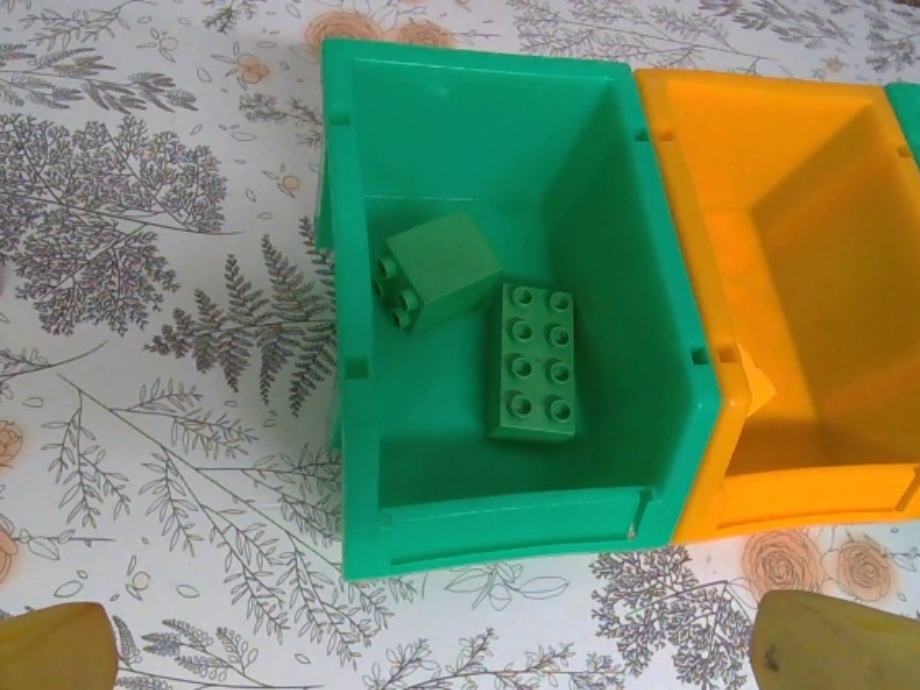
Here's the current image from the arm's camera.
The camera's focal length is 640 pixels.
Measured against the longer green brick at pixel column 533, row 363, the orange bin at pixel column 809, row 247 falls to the right in the image.
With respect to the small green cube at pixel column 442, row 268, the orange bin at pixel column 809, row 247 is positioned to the right in the frame.
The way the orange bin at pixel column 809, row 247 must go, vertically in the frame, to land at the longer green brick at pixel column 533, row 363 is down.
